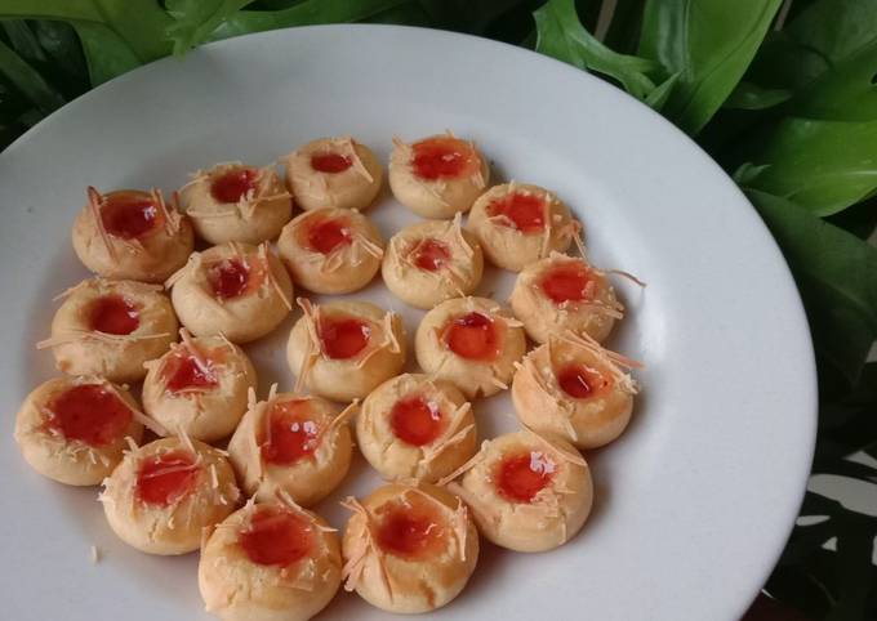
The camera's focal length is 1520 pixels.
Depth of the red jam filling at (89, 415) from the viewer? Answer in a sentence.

From where the picture was taken, the red jam filling at (89, 415) is about 40.5 centimetres away.

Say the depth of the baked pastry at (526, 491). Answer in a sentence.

The z-distance from the camera to the baked pastry at (526, 491) is 39.4 centimetres.

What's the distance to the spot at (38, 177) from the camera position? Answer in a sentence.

In camera coordinates, the spot at (38, 177) has a depth of 45.0 centimetres.

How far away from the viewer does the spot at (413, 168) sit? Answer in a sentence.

The spot at (413, 168) appears at a camera distance of 46.4 centimetres.

